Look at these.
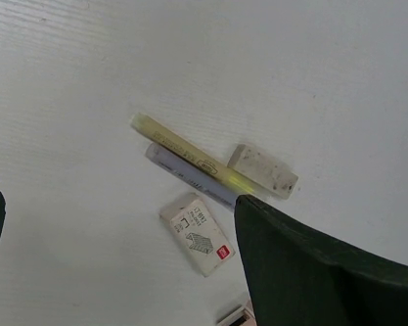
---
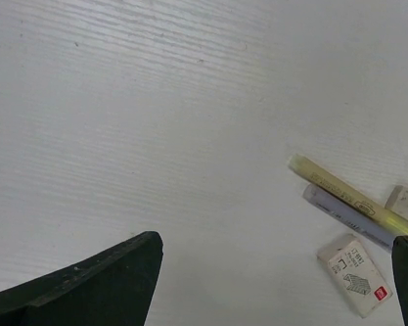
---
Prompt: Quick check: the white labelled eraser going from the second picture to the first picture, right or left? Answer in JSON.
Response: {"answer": "left"}

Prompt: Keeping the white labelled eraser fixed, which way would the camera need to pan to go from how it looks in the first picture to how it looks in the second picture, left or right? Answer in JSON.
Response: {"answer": "left"}

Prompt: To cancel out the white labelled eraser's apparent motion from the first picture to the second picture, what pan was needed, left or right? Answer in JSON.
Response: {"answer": "right"}

